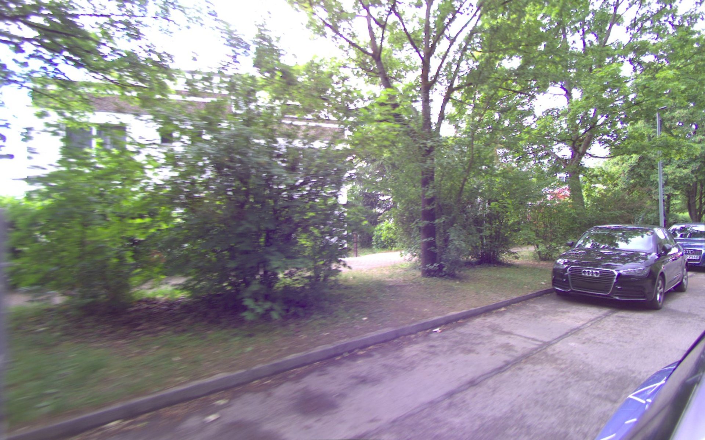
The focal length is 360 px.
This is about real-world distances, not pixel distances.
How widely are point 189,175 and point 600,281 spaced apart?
698 centimetres

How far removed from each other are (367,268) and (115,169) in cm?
662

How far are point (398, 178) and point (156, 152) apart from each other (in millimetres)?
6288

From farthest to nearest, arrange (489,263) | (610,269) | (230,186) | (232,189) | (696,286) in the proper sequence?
(489,263) → (696,286) → (610,269) → (232,189) → (230,186)

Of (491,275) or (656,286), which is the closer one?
(656,286)

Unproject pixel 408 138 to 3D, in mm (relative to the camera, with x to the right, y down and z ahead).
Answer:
(1213, -1469, 7221)

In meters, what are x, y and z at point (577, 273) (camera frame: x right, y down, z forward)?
(4.17, 1.01, 6.63)

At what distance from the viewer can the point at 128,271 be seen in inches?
213

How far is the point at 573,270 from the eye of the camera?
6808mm

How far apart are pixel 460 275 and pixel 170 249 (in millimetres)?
5805

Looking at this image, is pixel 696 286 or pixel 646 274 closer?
pixel 646 274

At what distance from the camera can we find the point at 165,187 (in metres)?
4.70

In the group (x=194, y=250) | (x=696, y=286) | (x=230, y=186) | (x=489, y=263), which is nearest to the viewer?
(x=230, y=186)

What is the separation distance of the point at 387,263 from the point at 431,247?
365cm

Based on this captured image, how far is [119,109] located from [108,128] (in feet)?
6.10

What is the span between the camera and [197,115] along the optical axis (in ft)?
15.7

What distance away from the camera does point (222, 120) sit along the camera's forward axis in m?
4.77

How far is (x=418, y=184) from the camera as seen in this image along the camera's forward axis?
28.6ft

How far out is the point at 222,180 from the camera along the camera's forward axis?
15.0 ft

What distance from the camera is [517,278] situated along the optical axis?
26.6 feet

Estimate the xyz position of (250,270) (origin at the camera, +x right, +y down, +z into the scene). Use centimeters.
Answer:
(-144, 78, 540)

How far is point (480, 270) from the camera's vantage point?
30.4 ft

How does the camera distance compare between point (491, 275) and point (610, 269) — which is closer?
point (610, 269)
